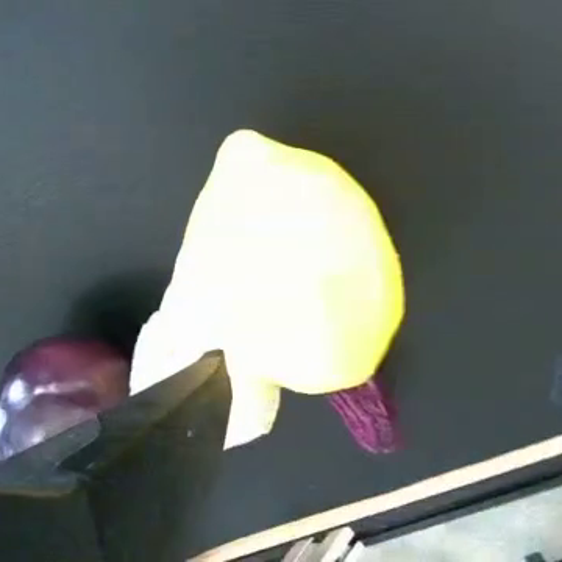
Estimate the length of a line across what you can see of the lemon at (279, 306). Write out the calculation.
Physical span ~ 6.5 cm
Endpoints: (224, 436), (339, 166)
Span in the image = sqrt((339 - 224)**2 + (436 - 166)**2) = 293 px
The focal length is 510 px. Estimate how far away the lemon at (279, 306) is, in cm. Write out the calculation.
Distance = focal length * physical span / span in the image = 510 * 6.5 / 293 = 11.3 cm
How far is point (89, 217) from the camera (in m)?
0.154
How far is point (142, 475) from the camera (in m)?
0.070
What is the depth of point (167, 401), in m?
0.081
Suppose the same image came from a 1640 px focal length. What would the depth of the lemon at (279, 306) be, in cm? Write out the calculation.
Distance = focal length * physical span / span in the image = 1640 * 6.5 / 293 = 36.4 cm
